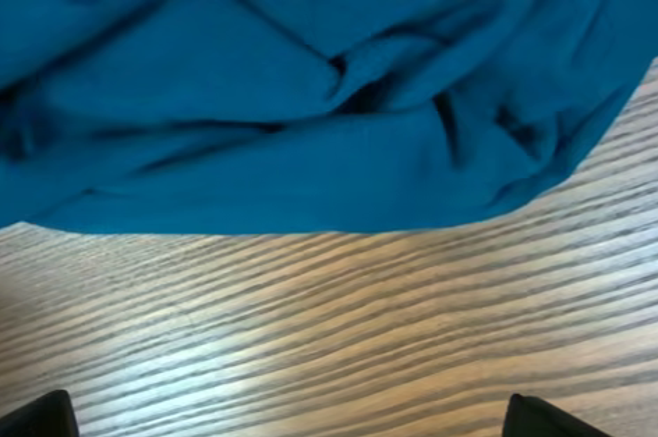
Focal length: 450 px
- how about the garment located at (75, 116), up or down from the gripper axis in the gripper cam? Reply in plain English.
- Up, toward the garment.
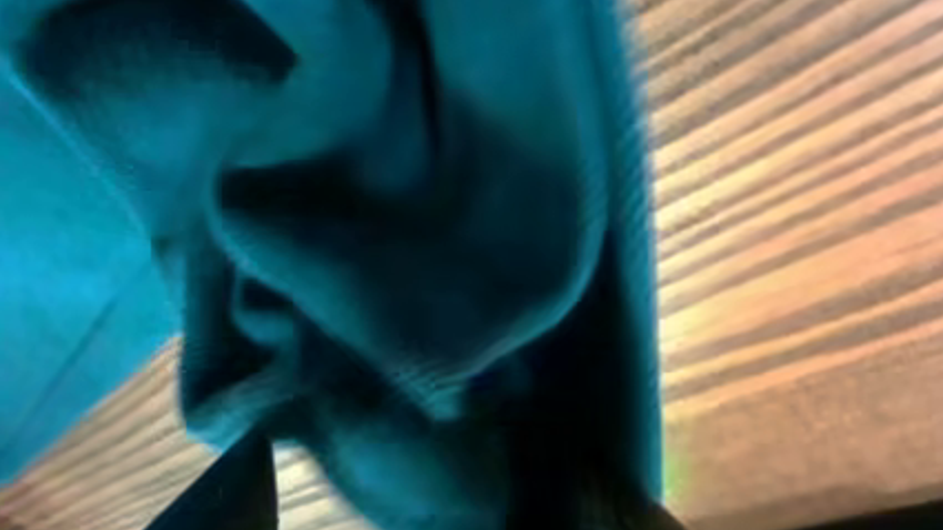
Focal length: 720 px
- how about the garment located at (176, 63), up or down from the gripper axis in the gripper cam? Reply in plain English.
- Up, toward the garment.
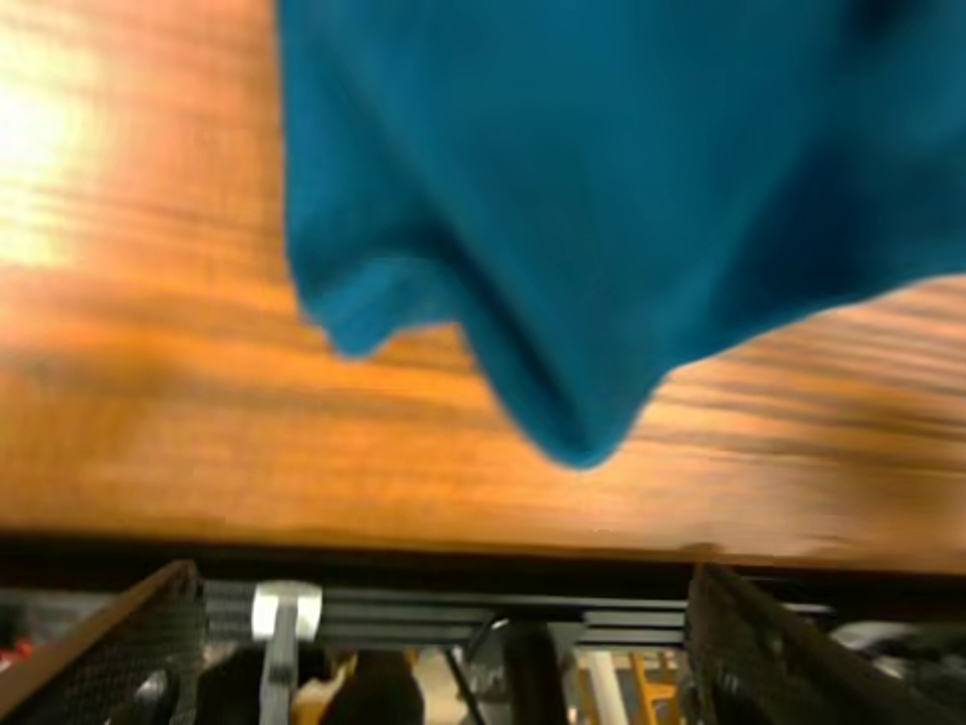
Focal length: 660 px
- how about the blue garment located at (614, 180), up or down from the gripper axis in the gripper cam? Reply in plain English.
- Up, toward the blue garment.
